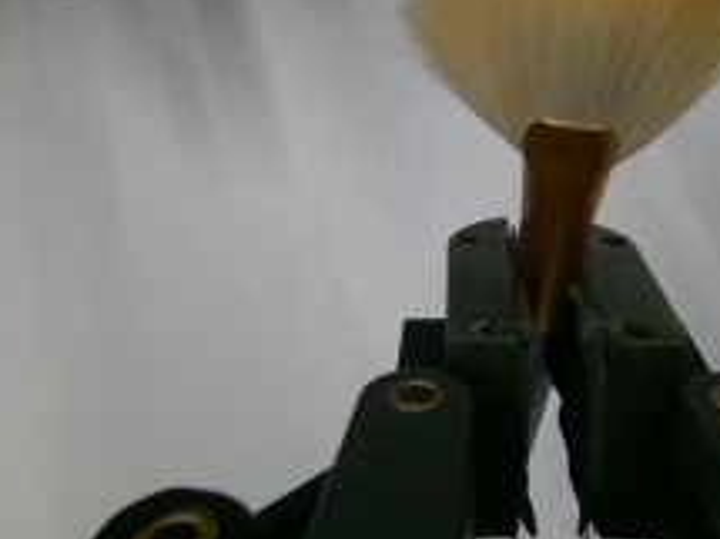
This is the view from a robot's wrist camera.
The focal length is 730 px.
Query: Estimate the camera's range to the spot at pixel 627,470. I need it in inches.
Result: 2.9 in
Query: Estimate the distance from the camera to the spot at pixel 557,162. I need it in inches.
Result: 3.0 in
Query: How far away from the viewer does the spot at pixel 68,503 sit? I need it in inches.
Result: 10.3 in
